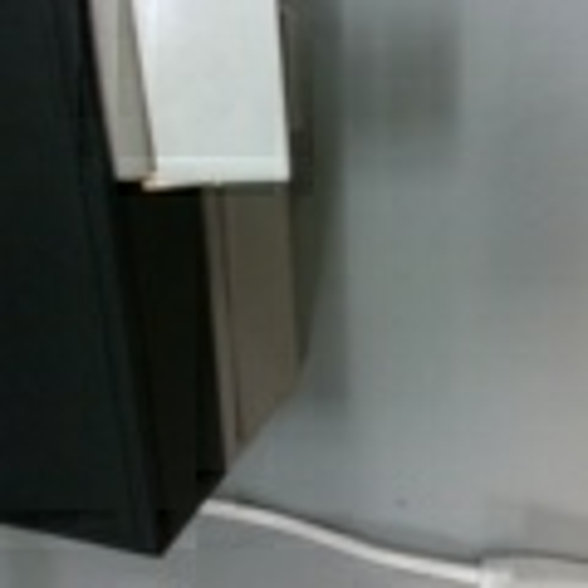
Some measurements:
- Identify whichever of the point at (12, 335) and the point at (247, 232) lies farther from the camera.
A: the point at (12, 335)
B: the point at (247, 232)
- B
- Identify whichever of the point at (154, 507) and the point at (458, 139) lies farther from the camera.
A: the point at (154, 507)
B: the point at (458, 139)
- B
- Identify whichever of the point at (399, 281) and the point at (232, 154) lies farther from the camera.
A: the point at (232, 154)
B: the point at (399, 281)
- B
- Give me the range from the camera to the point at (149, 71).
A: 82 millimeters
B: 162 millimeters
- B
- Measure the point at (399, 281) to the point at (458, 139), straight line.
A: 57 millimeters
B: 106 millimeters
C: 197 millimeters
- A
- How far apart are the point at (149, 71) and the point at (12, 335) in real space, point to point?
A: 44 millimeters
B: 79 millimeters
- B
